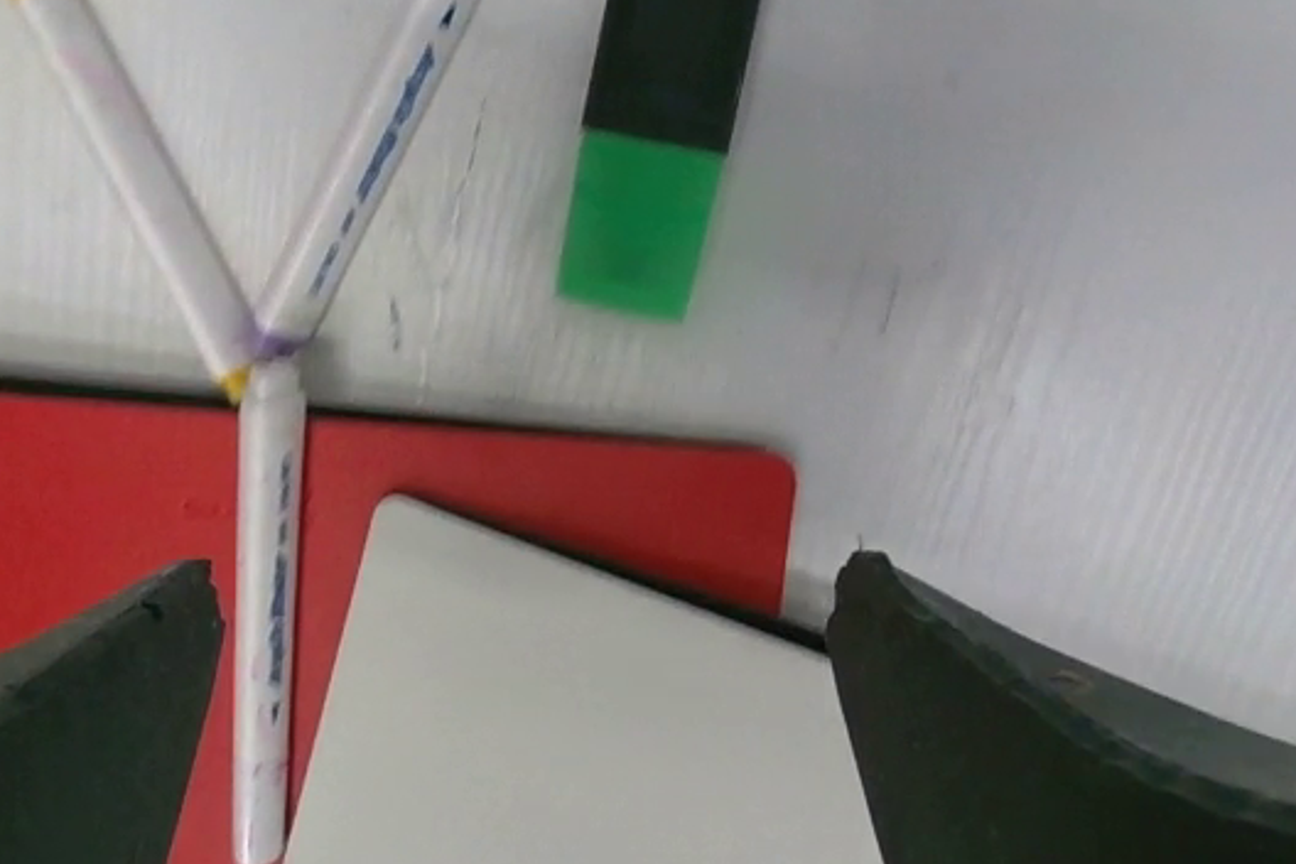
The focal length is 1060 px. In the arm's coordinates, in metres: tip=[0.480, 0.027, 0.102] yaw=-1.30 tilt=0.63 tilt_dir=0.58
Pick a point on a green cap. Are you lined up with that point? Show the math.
Green cap: pixel (641, 182)
Where the gripper would land, going straight down: (602, 445)
Error right in the picture: about 0.007 m
Error up in the picture: about 0.052 m
Picture right, in the arm's axes = (cos(yaw), sin(yaw)) = (cos(-1.30), sin(-1.30)) = (0.267, -0.964)
Picture up, in the arm's axes = (-sin(yaw), cos(yaw)) = (0.964, 0.267)
Move = error right * picture right + error up * picture up = 0.007 * (0.267, -0.964) + 0.052 * (0.964, 0.267) = (0.052, 0.007) m
New position = tip + move = (0.480, 0.027) + (0.052, 0.007) = (0.532, 0.034) m
Distance to move = sqrt(0.052^2 + 0.007^2) = 0.052 m
Lined up (within 0.02 m)? 0.052 >= 0.02, so no
